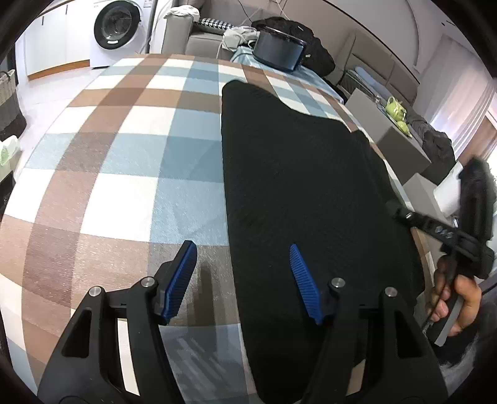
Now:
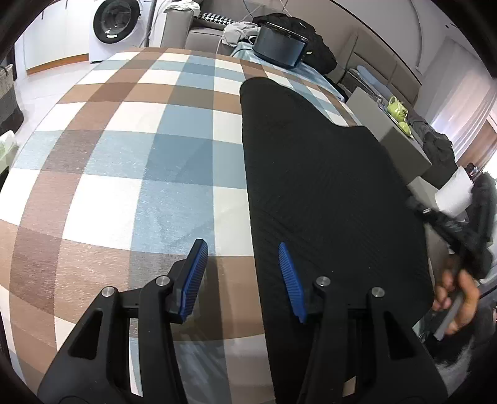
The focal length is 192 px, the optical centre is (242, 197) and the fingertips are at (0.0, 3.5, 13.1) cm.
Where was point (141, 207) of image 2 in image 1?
[158, 203]
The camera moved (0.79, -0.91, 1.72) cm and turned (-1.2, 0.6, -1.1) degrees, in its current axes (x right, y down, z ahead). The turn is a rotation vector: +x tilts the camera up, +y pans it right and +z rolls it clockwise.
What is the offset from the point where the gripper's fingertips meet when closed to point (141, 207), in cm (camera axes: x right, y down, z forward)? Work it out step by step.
In image 1: (158, 203)
Lens distortion: too large to triangulate
Depth by eye ≈ 15.6 cm
Right of the camera ≈ -9.2 cm
Down from the camera ≈ 0.9 cm
From the fingertips = (right, down, depth) - fingertips = (-9.2, 0.9, 15.6) - (0.0, 3.5, 13.1) = (-9.2, -2.6, 2.5) cm
Between the fingers? no
